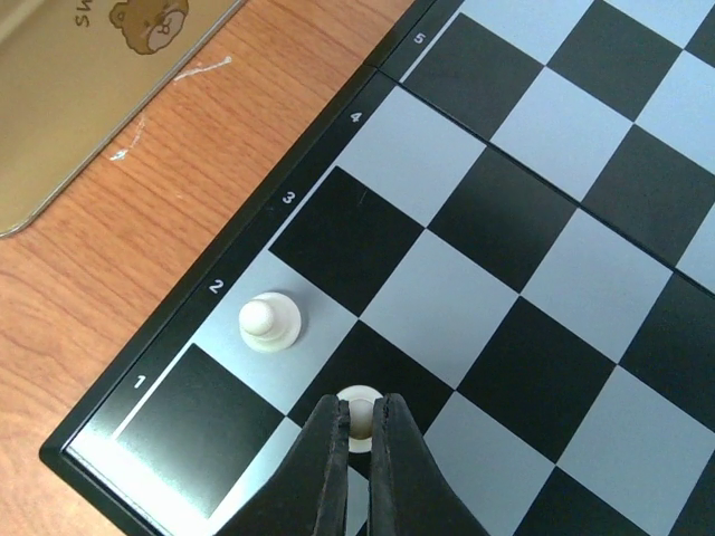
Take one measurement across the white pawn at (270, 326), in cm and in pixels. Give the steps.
Actual span ≈ 1.5 cm
Endpoints: (270, 293), (270, 352)
Span in the image = 352 − 293 = 59 px
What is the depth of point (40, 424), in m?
0.128
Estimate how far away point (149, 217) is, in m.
0.140
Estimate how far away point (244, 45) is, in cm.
15.2
